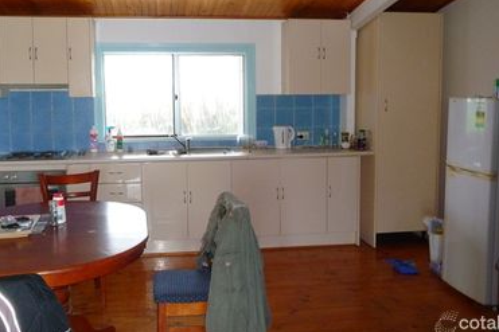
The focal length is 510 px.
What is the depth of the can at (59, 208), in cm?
280.8
